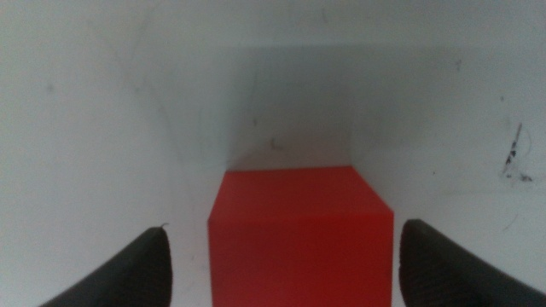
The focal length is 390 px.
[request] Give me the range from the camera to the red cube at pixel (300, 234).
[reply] 10.5 cm
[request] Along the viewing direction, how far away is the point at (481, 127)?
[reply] 14.6 cm
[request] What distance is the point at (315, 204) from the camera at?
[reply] 11.5 cm
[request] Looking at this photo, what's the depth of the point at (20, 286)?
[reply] 15.7 cm
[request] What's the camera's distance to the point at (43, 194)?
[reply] 14.9 cm
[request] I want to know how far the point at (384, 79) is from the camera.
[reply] 14.2 cm
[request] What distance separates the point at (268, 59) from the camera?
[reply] 14.0 cm
